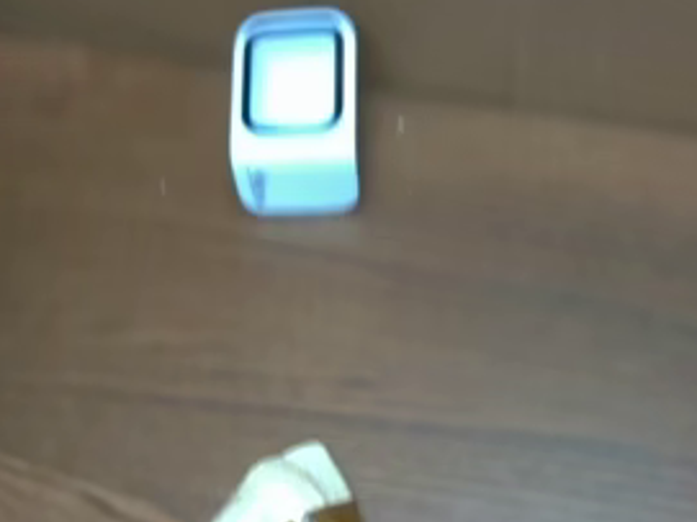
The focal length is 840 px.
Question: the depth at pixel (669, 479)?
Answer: Roughly 0.489 m.

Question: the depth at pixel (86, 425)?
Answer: Roughly 0.554 m.

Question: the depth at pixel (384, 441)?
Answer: Roughly 0.523 m.

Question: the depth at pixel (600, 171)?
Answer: Roughly 0.621 m.

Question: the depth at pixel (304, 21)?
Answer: Roughly 0.614 m.

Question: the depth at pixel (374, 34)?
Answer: Roughly 0.661 m.

